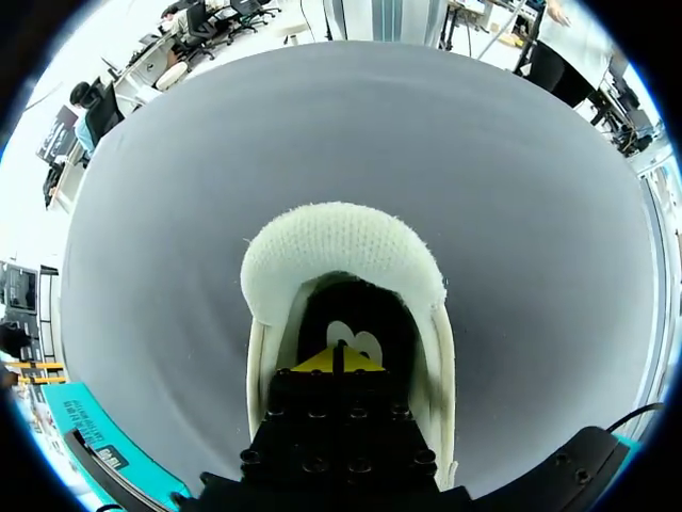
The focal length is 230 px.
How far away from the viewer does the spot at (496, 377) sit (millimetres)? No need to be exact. 127 millimetres
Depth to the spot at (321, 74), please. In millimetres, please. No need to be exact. 203 millimetres
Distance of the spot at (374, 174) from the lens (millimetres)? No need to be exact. 167 millimetres
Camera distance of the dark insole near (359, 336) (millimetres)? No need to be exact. 111 millimetres
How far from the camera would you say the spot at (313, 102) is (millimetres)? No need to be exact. 191 millimetres
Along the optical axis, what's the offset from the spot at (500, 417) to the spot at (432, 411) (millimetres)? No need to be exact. -48 millimetres
